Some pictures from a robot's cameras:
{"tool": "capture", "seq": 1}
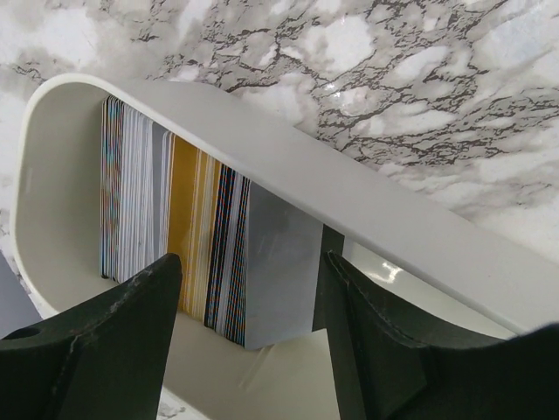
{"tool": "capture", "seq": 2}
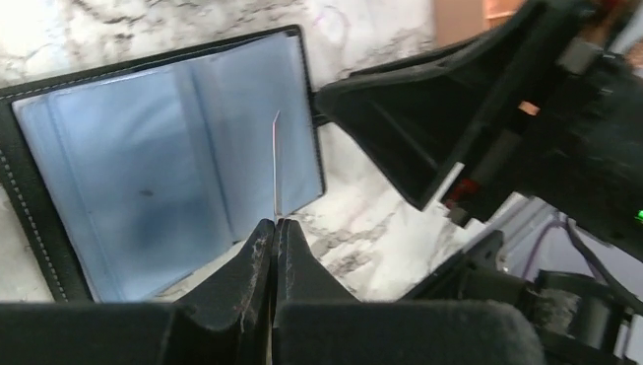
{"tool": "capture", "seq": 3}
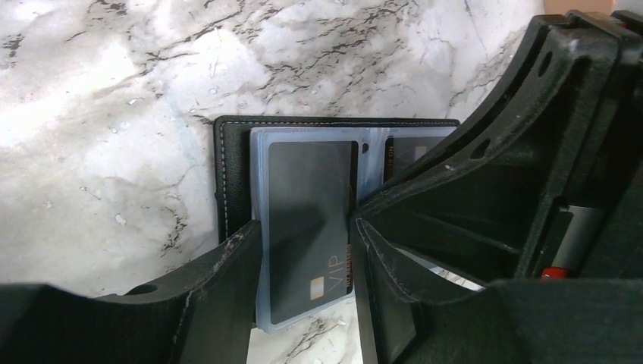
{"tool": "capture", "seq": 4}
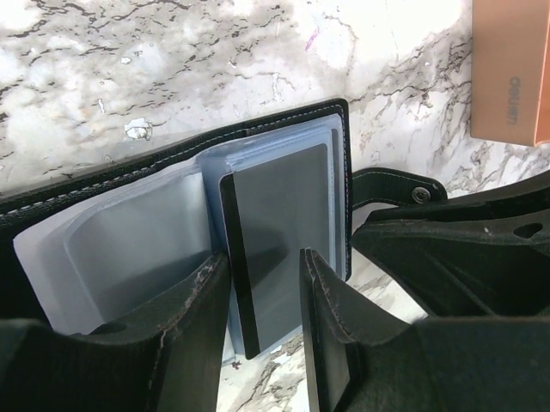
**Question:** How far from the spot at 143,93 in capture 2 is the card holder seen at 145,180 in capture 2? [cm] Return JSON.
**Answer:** {"answer_cm": 3.7}

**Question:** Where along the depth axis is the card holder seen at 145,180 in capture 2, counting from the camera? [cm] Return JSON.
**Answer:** {"answer_cm": 17.9}

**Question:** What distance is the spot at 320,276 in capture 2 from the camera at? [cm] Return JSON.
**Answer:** {"answer_cm": 9.3}

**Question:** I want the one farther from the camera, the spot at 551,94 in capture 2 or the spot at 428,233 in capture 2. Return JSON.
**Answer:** {"answer": "spot at 428,233 in capture 2"}

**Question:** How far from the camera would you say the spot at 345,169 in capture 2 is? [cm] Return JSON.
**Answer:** {"answer_cm": 29.1}

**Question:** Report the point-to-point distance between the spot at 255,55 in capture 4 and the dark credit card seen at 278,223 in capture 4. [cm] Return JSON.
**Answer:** {"answer_cm": 6.6}

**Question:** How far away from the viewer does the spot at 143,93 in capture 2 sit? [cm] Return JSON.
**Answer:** {"answer_cm": 17.4}

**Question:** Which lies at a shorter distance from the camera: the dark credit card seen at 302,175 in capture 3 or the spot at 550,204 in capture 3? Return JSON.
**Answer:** {"answer": "spot at 550,204 in capture 3"}

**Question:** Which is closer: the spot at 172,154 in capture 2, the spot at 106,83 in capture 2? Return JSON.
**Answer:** {"answer": "spot at 106,83 in capture 2"}

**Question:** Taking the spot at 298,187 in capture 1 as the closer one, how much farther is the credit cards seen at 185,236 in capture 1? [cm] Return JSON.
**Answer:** {"answer_cm": 5.1}

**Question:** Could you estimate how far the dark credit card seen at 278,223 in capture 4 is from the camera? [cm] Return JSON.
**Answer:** {"answer_cm": 14.9}

